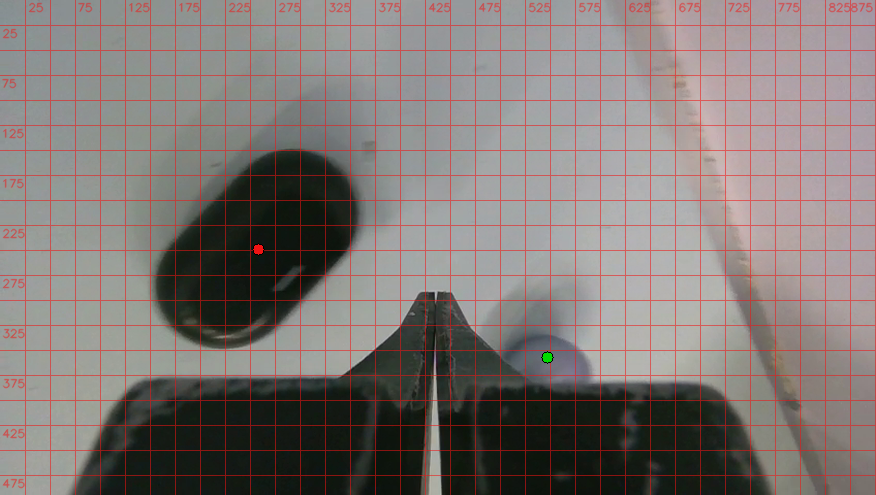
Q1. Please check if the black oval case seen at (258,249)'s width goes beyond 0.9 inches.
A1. yes

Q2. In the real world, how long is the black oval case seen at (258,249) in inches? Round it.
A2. It measures roughly 3 inches.

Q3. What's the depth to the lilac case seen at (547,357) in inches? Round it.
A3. I'd estimate 8 inches.

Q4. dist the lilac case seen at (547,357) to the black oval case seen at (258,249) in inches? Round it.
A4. The distance is about 5 inches.

